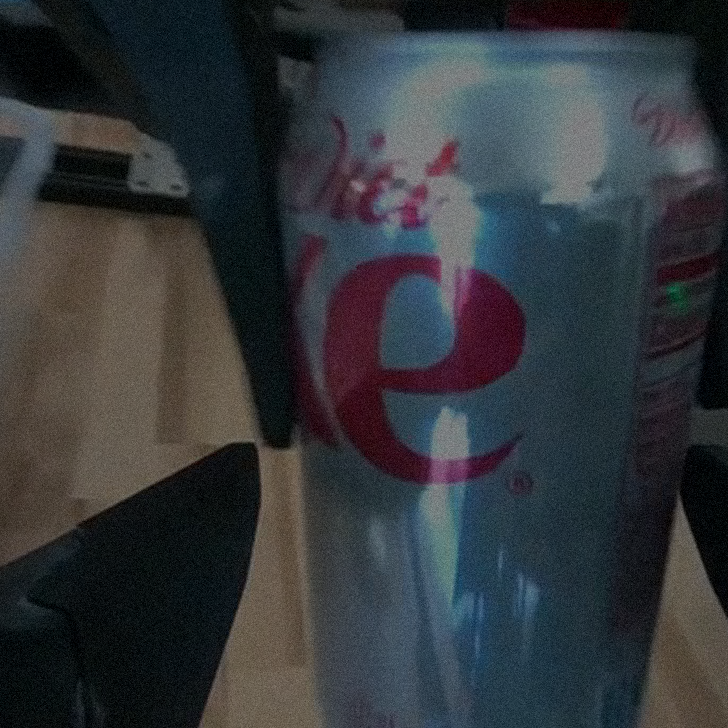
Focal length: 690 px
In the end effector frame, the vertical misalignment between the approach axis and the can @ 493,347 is 1.1 inches up.
